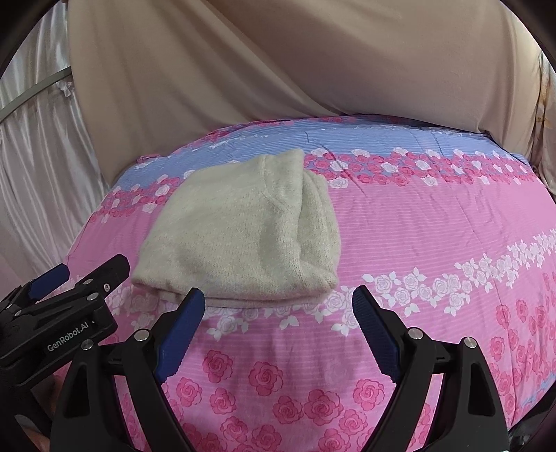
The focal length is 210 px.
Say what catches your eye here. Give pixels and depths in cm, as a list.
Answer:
- bedsheet [417, 226]: 27.6 cm

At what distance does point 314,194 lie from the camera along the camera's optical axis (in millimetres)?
250

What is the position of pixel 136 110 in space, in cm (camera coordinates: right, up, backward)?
(-44.3, 37.9, -47.0)

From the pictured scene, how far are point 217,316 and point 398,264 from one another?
0.233 metres

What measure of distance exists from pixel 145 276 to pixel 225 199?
136 mm

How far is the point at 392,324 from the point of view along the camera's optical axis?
0.258 ft

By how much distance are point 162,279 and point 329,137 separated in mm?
453

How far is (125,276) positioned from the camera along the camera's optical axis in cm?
12.0

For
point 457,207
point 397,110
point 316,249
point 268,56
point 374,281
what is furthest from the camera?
point 397,110

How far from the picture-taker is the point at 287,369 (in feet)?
0.619

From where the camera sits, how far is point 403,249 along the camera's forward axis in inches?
10.13

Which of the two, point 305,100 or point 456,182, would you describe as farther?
point 305,100

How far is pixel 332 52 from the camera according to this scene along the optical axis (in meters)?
0.349

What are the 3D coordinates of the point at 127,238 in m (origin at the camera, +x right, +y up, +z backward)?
(-0.302, -0.010, -0.349)

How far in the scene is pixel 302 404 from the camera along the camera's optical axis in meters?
0.162

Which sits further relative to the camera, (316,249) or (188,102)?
(188,102)

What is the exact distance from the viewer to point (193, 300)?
101mm

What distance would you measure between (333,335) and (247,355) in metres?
0.094
